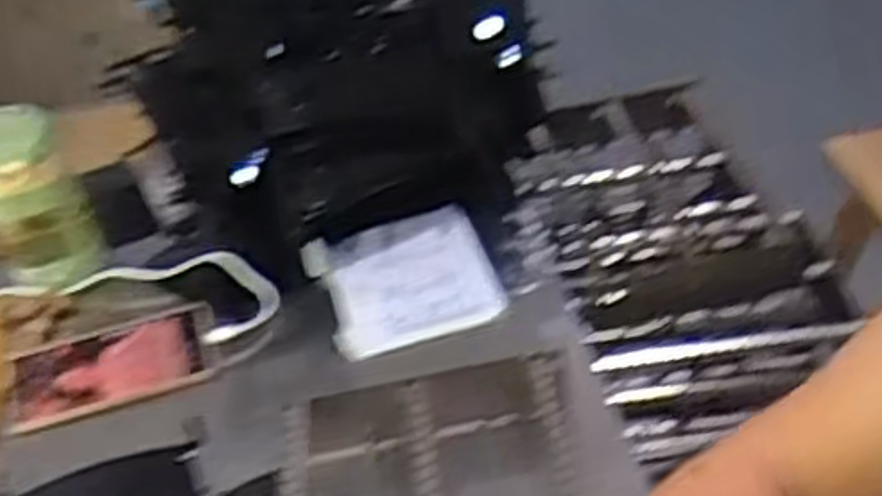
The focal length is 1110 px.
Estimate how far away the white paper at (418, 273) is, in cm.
94.7
